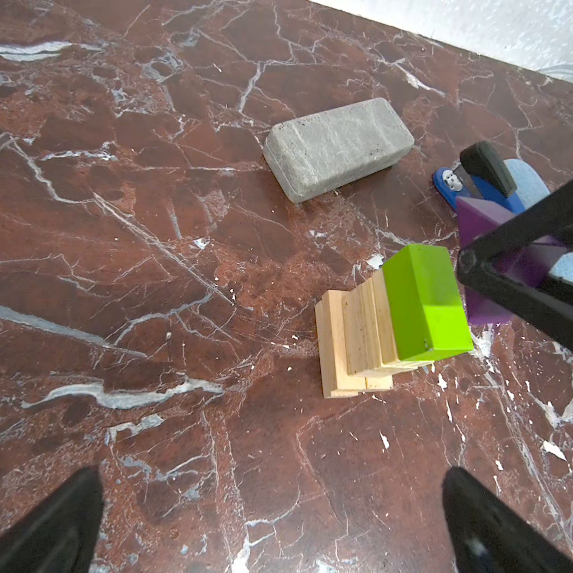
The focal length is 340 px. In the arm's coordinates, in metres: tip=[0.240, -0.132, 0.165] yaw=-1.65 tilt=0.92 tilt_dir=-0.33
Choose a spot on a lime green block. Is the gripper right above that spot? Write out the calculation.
Lime green block: pixel (424, 304)
Where the gripper would land: (201, 470)
Offset right in the picture ≈ 0.102 m
Offset up in the picture ≈ 0.079 m
Picture right, in the arm's axes = (cos(yaw), sin(yaw)) = (cos(-1.65), sin(-1.65)) = (-0.079, -0.997)
Picture up, in the arm's axes = (-sin(yaw), cos(yaw)) = (0.997, -0.079)
Move = offset right × picture right + offset up × picture up = 0.102 × (-0.079, -0.997) + 0.079 × (0.997, -0.079) = (0.071, -0.108) m
Target = tip + move = (0.240, -0.132) + (0.071, -0.108) = (0.311, -0.240) m
Length of the move = √(0.071² + (-0.108)²) = 0.129 m
Lined up (within 0.02 m)? 0.129 ≥ 0.02, so no
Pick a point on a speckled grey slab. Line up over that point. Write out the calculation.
Speckled grey slab: pixel (339, 149)
Where the gripper would land: (201, 470)
Offset right in the picture ≈ 0.108 m
Offset up in the picture ≈ 0.263 m
Picture right, in the arm's axes = (cos(yaw), sin(yaw)) = (cos(-1.65), sin(-1.65)) = (-0.079, -0.997)
Picture up, in the arm's axes = (-sin(yaw), cos(yaw)) = (0.997, -0.079)
Move = offset right × picture right + offset up × picture up = 0.108 × (-0.079, -0.997) + 0.263 × (0.997, -0.079) = (0.254, -0.128) m
Target = tip + move = (0.240, -0.132) + (0.254, -0.128) = (0.494, -0.260) m
Length of the move = √(0.254² + (-0.128)²) = 0.284 m
Lined up to begin with (within 0.02 m)? 0.284 ≥ 0.02, so no
